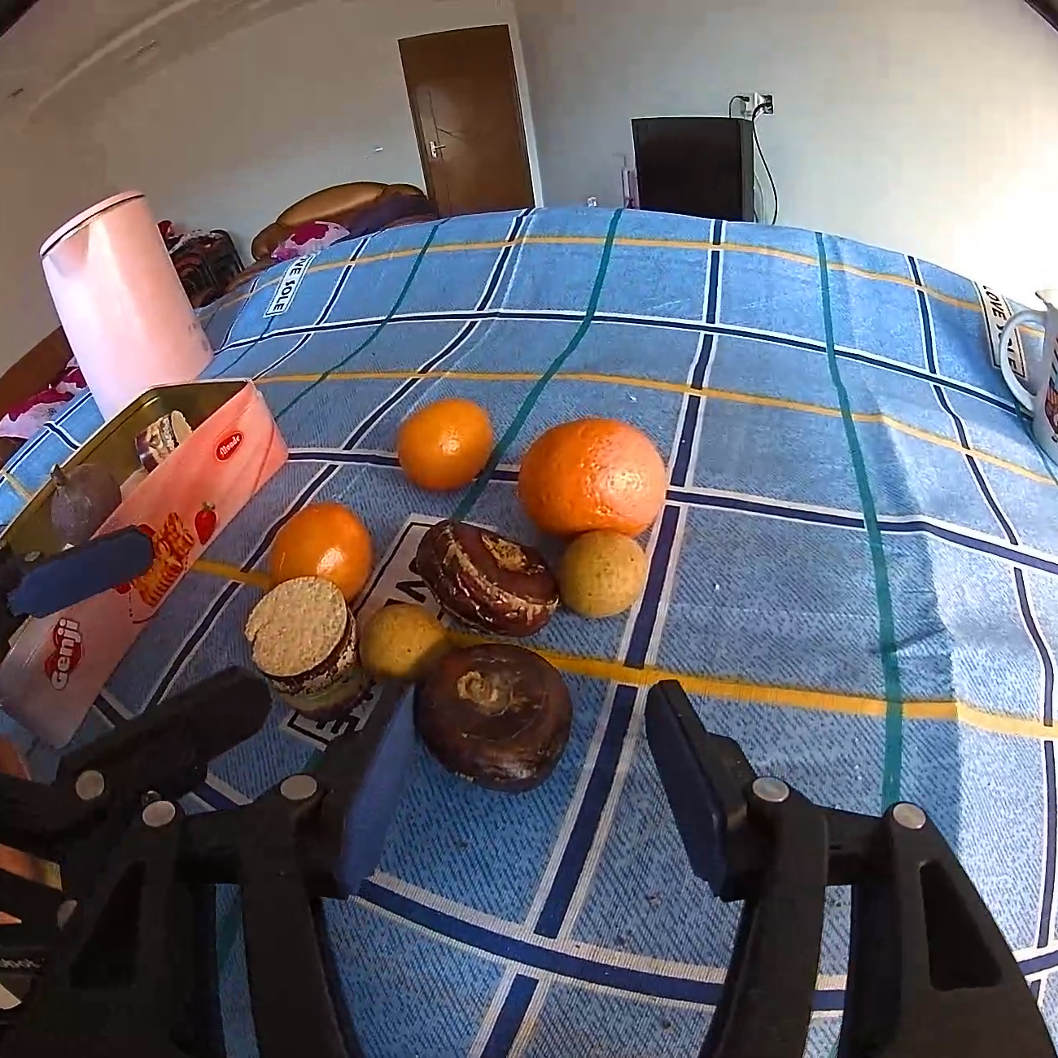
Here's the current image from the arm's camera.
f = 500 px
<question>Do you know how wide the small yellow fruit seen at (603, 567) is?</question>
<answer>My estimate is 2.4cm.</answer>
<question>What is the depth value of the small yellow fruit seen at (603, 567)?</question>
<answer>Close to 13.9cm.</answer>
